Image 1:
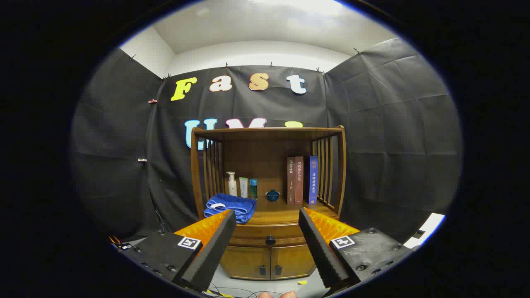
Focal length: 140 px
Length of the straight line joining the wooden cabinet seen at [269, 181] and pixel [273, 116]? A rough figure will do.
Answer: 0.71m.
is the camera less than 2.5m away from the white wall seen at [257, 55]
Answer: Yes.
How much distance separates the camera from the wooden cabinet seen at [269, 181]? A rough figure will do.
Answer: 0.77m.
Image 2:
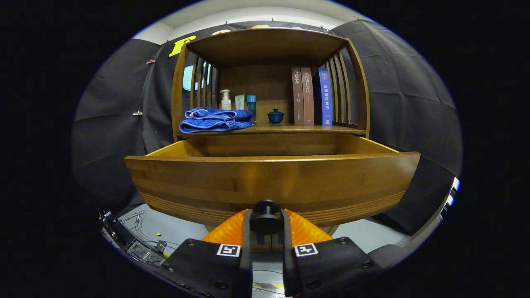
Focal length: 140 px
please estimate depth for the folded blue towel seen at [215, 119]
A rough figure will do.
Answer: 0.31m.
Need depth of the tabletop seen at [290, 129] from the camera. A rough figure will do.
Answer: 0.31m.
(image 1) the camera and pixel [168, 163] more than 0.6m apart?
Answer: Yes.
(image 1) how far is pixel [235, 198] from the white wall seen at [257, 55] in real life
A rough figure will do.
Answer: 1.76m.
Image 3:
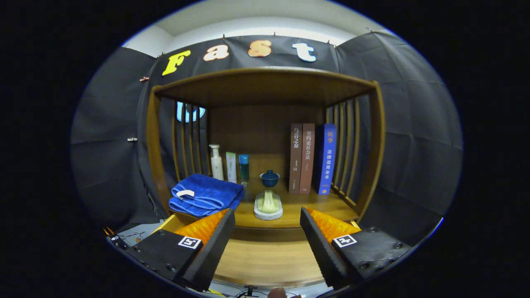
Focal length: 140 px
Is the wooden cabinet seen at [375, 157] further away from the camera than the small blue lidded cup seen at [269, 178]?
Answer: No.
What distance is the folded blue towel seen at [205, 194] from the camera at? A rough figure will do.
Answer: 0.32m.
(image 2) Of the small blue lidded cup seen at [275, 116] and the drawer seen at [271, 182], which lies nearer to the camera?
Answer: The drawer.
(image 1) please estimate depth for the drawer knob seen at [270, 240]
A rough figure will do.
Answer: 0.38m.
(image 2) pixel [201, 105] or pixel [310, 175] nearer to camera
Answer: Pixel [310, 175].
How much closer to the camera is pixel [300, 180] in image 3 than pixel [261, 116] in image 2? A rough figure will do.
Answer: 0.19m.
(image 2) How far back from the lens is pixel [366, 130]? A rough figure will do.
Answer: 0.29m.
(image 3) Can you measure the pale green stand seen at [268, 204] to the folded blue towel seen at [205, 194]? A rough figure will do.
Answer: 0.17m.
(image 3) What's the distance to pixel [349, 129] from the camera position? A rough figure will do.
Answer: 0.35m.
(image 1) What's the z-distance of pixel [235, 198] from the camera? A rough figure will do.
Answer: 0.54m.
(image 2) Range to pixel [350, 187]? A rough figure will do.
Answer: 0.14m.
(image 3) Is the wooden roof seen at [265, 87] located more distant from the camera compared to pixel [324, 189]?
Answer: No.
